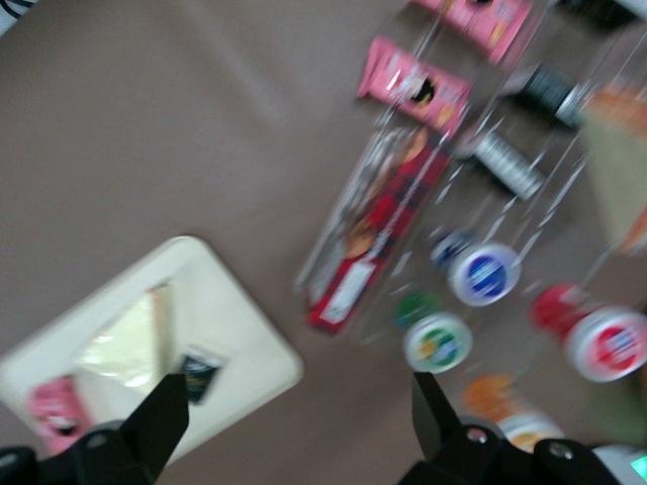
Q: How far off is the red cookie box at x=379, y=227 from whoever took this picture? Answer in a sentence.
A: The camera is 39.9 centimetres from the red cookie box at x=379, y=227.
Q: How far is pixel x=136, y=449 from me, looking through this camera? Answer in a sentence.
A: Its depth is about 10.4 centimetres.
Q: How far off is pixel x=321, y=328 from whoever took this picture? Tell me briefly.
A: About 42.3 centimetres from the camera.
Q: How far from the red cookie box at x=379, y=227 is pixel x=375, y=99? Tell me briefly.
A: Looks like 17.5 centimetres.
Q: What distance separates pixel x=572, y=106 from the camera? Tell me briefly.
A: 34.5 centimetres from the camera.
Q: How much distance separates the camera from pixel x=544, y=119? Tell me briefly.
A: Estimated at 36.9 centimetres.
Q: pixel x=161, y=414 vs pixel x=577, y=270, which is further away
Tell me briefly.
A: Farther: pixel x=577, y=270
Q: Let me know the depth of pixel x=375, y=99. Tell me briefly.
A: 47.1 centimetres, roughly.
